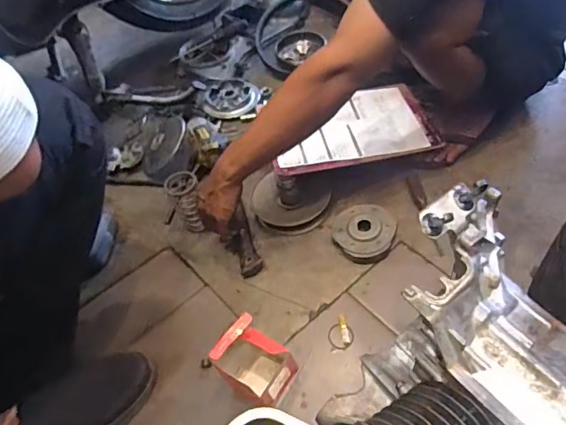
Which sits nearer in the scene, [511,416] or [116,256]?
[511,416]

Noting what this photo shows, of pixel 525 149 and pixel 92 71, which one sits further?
pixel 92 71

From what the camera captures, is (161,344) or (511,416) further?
(161,344)

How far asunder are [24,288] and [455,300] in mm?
535

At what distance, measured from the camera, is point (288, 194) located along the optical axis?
934mm

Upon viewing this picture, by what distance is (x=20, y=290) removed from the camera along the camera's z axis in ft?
2.10

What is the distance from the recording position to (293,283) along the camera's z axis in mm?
834

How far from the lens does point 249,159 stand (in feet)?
2.39

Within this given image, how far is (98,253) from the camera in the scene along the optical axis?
3.027 ft

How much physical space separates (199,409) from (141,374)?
10.7cm

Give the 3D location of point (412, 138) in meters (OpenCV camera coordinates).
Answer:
(0.261, -0.146, 0.914)

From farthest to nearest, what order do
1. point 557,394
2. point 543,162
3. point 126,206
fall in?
point 126,206 > point 543,162 > point 557,394

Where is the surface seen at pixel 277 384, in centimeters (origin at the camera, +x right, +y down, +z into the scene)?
(-0.5, 25.0, 68.6)

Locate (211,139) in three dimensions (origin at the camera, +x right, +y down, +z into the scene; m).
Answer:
(-0.133, -0.142, 0.976)

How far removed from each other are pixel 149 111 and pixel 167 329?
0.57m

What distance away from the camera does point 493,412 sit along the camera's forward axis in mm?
322

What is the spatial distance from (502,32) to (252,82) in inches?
25.77

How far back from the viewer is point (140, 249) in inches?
37.42

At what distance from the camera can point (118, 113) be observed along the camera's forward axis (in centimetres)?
117.4

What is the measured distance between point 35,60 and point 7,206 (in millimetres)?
839

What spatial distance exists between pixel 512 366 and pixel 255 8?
3.985ft

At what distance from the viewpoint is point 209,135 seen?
0.98 meters

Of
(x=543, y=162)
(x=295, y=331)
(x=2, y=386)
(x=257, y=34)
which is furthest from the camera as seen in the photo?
(x=257, y=34)
